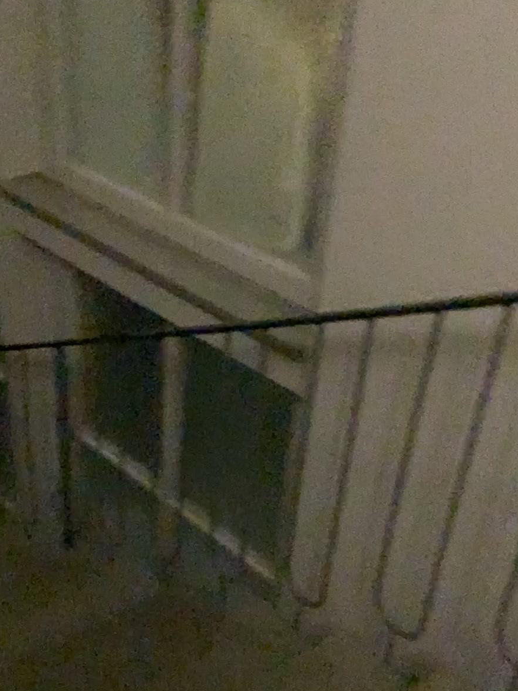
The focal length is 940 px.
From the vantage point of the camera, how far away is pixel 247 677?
6.96 feet

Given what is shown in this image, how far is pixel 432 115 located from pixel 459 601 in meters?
1.25

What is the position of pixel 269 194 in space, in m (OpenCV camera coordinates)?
(0.03, -0.44, 2.80)

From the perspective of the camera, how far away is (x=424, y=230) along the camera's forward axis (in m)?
2.15

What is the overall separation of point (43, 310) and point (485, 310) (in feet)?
6.99

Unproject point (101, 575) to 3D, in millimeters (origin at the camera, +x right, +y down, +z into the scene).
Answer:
(-546, 797, 3191)

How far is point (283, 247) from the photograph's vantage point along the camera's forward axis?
280 cm

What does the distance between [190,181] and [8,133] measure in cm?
80

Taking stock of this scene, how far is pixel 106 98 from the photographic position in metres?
3.15

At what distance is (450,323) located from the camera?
2.19 metres

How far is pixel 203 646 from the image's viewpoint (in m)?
2.33

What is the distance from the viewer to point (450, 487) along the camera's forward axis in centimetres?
234

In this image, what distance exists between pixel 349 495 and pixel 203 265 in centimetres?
90

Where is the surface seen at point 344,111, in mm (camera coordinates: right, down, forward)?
(196, -537, 2198)

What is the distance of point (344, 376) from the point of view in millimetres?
2510

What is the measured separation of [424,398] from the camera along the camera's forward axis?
2300mm
